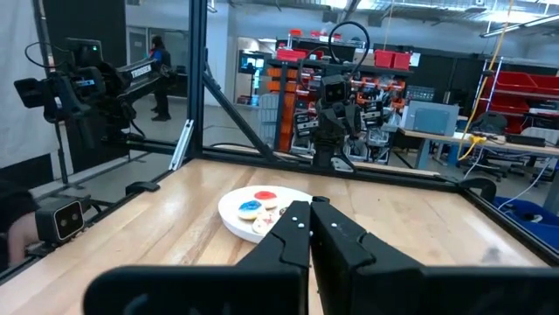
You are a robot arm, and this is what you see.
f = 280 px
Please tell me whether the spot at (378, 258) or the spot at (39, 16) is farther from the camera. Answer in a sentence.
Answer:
When the spot at (378, 258) and the spot at (39, 16) are compared by camera distance, the farther is the spot at (39, 16).
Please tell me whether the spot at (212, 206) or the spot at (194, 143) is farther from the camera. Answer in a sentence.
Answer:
When the spot at (212, 206) and the spot at (194, 143) are compared by camera distance, the farther is the spot at (194, 143).
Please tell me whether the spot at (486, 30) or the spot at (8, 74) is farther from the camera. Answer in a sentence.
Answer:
When the spot at (486, 30) and the spot at (8, 74) are compared by camera distance, the farther is the spot at (486, 30).
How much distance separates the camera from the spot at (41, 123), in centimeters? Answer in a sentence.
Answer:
In this image, the depth of the spot at (41, 123) is roughly 211cm.
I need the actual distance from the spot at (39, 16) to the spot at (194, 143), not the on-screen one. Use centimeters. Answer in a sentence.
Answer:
The 3D distance between the spot at (39, 16) and the spot at (194, 143) comes to 194cm.
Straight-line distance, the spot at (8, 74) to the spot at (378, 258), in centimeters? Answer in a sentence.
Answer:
The real-world distance between the spot at (8, 74) and the spot at (378, 258) is approximately 262cm.
